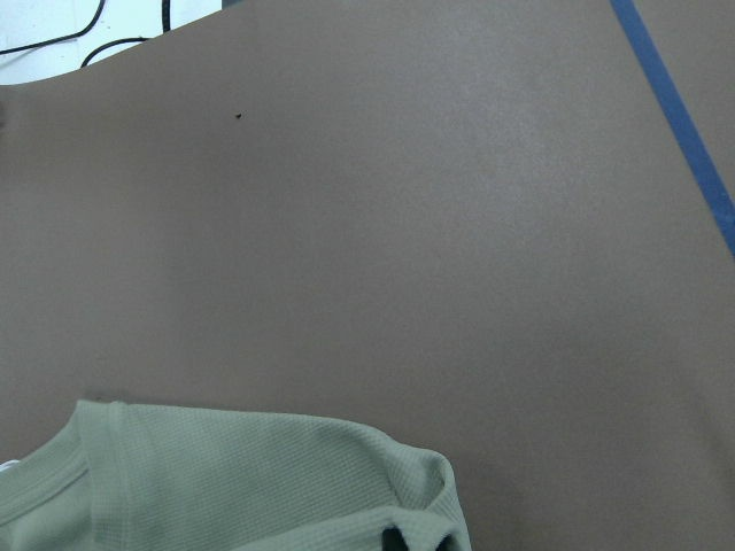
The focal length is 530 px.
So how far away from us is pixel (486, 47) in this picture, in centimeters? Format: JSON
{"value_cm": 28.8}
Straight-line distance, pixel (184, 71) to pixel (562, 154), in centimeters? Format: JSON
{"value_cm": 23.0}
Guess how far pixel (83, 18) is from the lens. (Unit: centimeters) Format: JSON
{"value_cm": 50.2}
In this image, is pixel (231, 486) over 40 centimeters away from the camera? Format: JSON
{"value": false}
